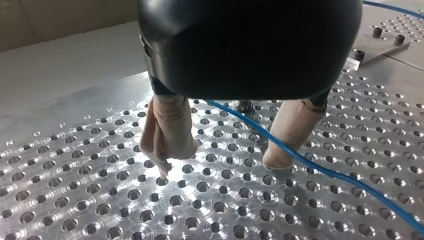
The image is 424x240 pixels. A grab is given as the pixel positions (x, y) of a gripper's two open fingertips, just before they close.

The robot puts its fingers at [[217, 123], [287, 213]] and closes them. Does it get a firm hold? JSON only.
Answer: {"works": false, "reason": "misses"}

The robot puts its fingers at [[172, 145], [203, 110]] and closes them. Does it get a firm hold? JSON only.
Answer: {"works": false, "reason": "misses"}

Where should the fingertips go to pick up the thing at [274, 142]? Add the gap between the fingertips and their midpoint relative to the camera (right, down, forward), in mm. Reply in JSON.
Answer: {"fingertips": [[247, 105], [349, 173]], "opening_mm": 80, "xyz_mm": [47, 3, 186]}

